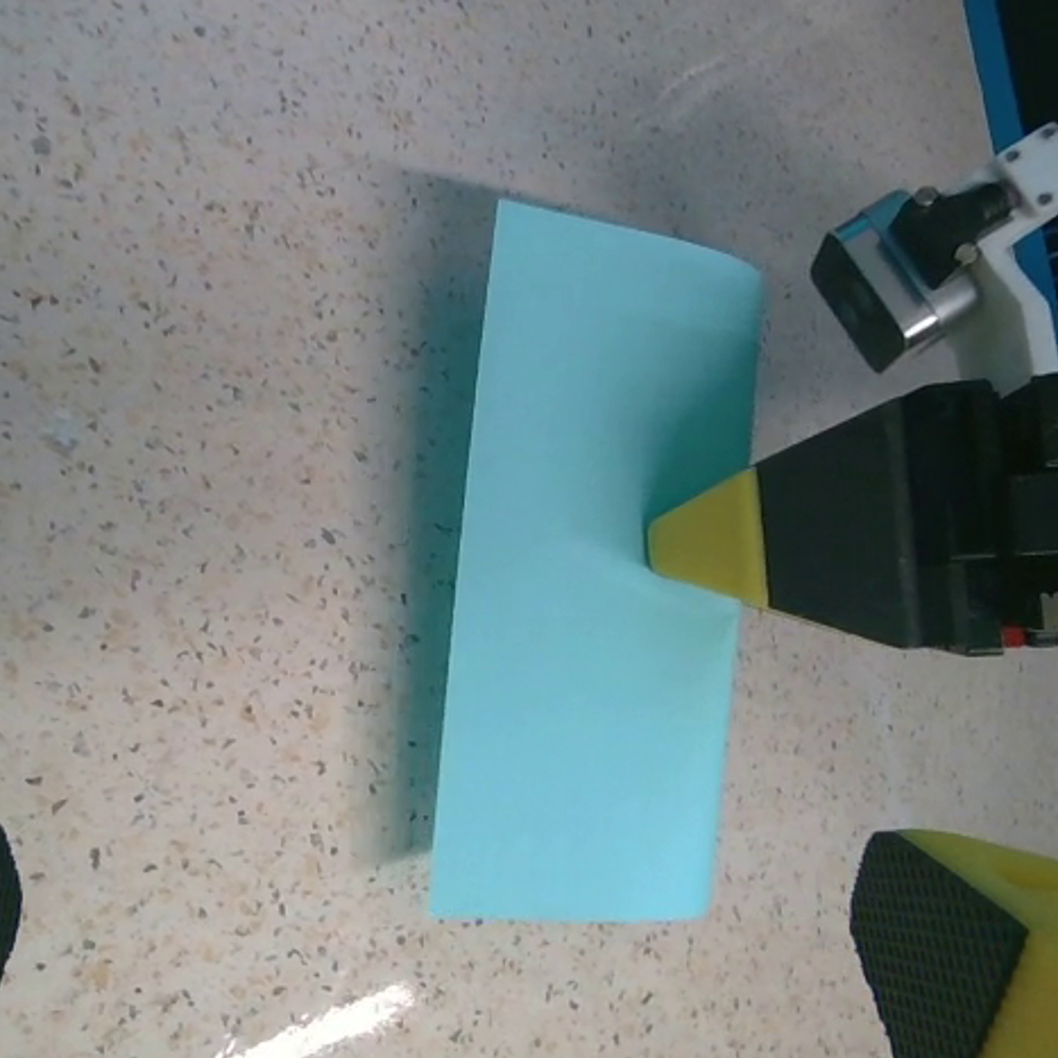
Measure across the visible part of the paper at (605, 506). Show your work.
Real size ≈ 19.5 cm
Opposite edges: (567, 918), (632, 232)
Size in pixels = sqrt((632 - 567)^2 + (918 - 232)^2) = 689 px
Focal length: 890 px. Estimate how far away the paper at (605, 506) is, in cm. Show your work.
Distance from the camera = focal length * real size / size in pixels = 890 * 19.5 / 689 = 25.2 cm
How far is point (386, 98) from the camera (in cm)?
27.8
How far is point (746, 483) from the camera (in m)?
0.221
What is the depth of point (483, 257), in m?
0.293
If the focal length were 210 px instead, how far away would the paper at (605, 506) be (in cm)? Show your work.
Distance from the camera = focal length * real size / size in pixels = 210 * 19.5 / 689 = 5.9 cm
